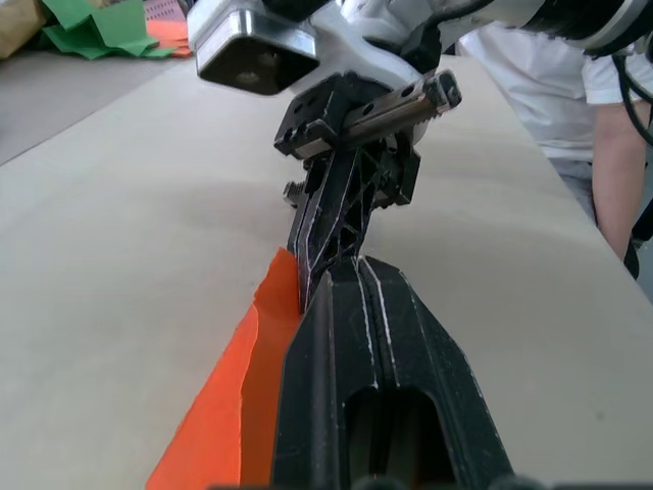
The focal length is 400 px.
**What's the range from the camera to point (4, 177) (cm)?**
29.6

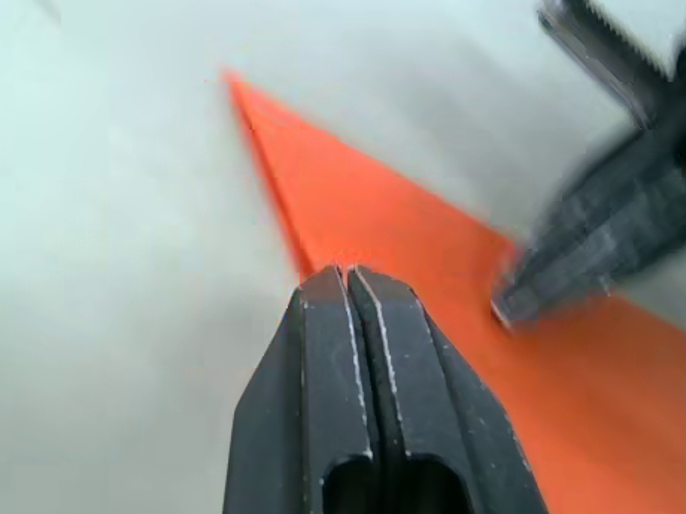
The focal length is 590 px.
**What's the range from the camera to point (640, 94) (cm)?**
15.2

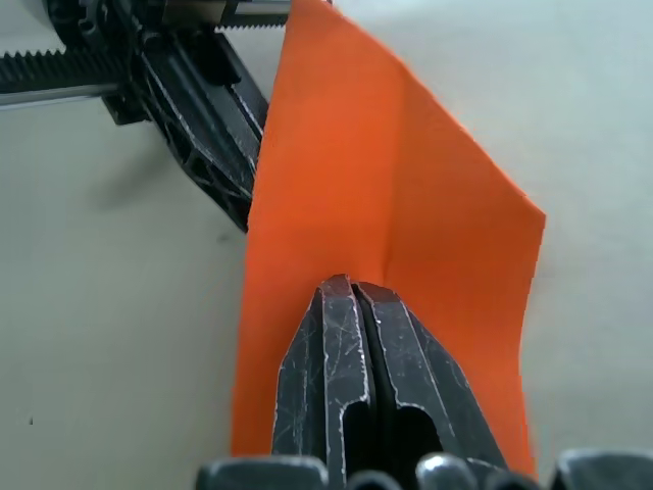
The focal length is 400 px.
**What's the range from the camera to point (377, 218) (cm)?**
11.5

